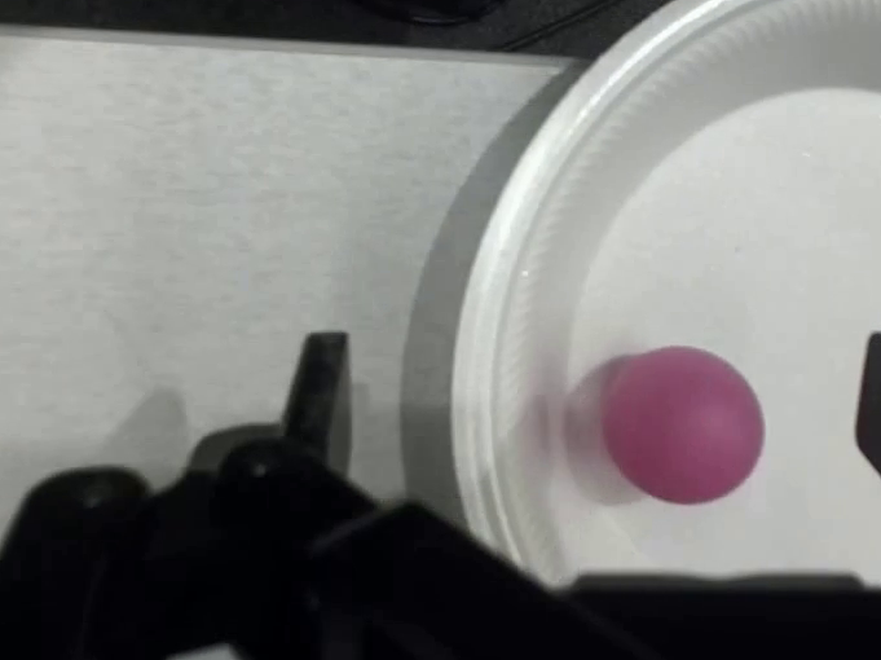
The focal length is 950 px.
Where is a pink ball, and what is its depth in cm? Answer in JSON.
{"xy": [683, 425], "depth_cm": 22.3}
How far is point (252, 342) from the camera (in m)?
0.242
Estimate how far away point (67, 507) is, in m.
0.104
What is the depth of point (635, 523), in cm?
26.4
